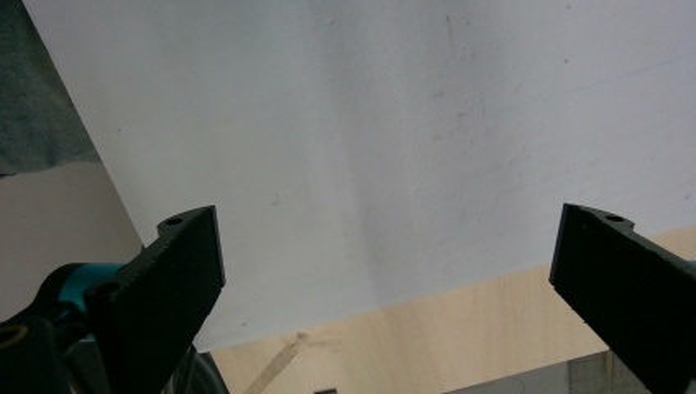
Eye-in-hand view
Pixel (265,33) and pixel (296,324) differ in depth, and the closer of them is pixel (265,33).
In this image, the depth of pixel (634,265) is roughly 2.9 inches.
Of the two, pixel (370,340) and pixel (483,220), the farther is pixel (370,340).
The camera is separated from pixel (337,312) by 10.7 inches.
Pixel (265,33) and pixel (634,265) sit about 8.4 inches from each other.
